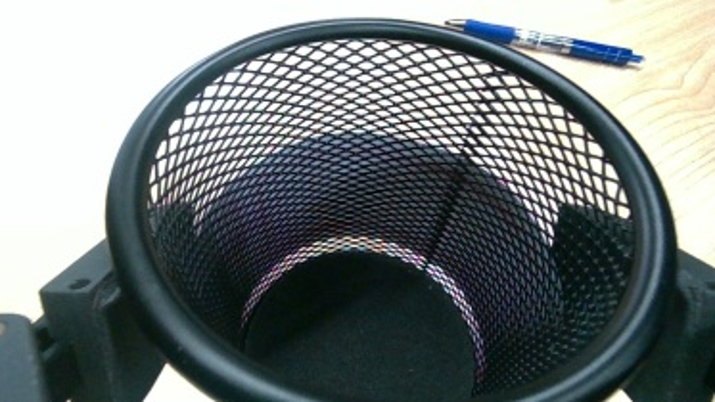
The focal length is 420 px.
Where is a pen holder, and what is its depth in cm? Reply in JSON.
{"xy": [390, 228], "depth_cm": 14.5}
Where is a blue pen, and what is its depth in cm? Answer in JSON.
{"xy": [622, 56], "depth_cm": 30.7}
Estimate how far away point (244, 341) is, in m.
0.133
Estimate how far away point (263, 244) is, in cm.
13.1
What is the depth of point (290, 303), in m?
0.141
